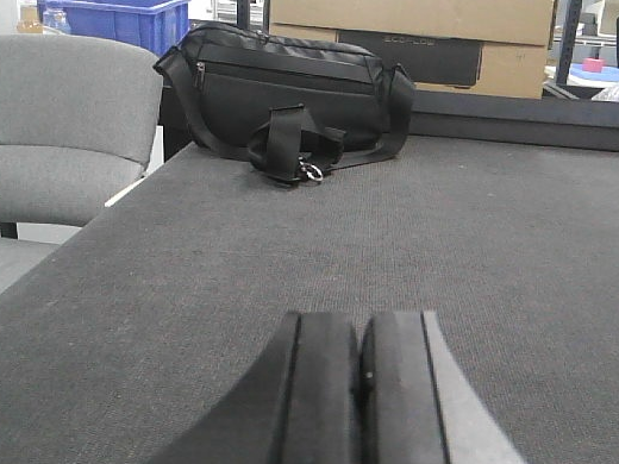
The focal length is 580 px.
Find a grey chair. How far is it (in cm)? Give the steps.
Pixel: (60, 126)
Edges: (72, 36), (72, 225)
Apparent size = 225 - 36 = 189 px
Real size ≈ 39.4 cm
Depth = focal length × real size / apparent size = 580 × 39.4 / 189 = 120.9 cm
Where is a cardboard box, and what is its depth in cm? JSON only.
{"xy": [411, 7], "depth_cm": 93.8}
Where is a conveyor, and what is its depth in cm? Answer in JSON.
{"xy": [554, 282], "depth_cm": 50.7}
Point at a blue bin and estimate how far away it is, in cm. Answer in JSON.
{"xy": [114, 18], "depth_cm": 146.6}
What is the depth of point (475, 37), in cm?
94.7
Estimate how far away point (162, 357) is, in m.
0.375
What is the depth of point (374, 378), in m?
0.086
